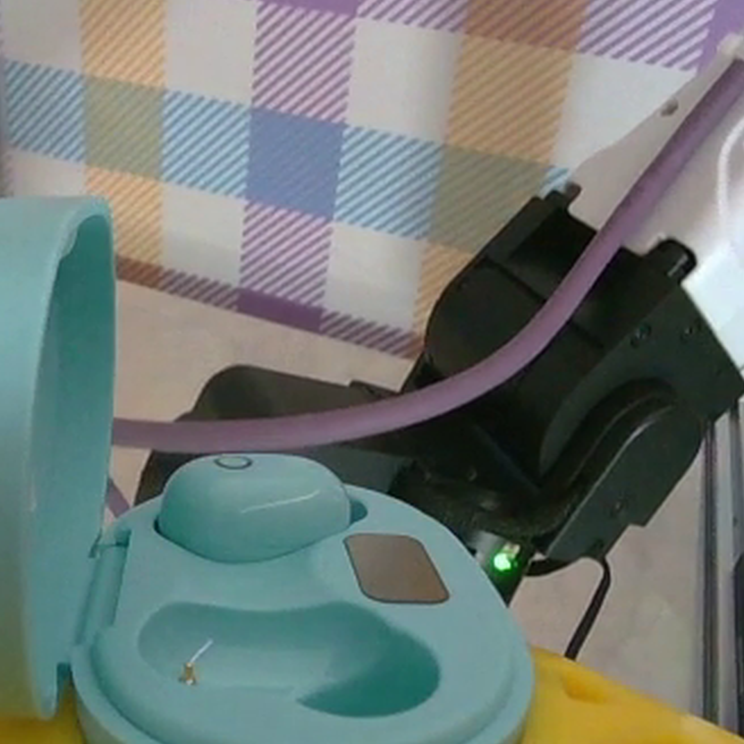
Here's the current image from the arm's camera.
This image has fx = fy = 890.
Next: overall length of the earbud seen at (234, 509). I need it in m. 0.020
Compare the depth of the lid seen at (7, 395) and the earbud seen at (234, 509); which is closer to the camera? lid
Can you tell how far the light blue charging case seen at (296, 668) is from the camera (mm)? 77
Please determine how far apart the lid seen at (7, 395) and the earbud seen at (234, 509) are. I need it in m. 0.039
